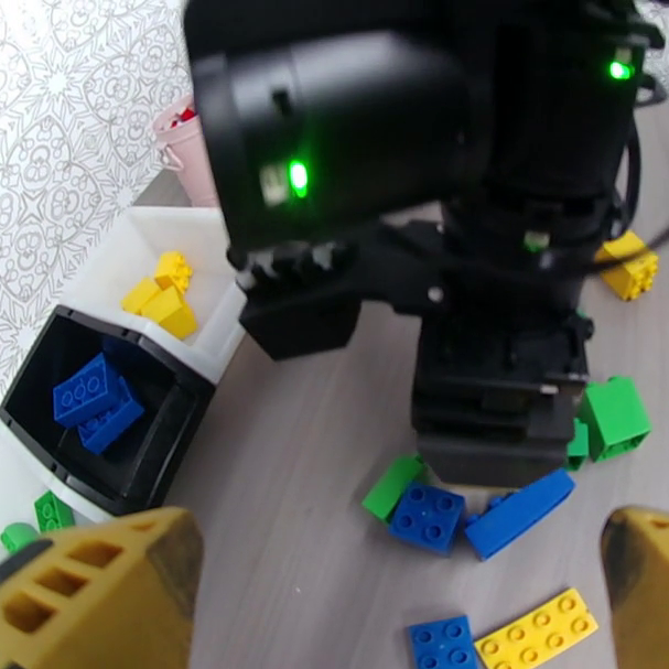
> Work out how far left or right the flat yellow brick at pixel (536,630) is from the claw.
Right: 7.6 centimetres
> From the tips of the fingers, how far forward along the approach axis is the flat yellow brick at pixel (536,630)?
3.9 centimetres
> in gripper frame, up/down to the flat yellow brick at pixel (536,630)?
Down: 15.7 centimetres
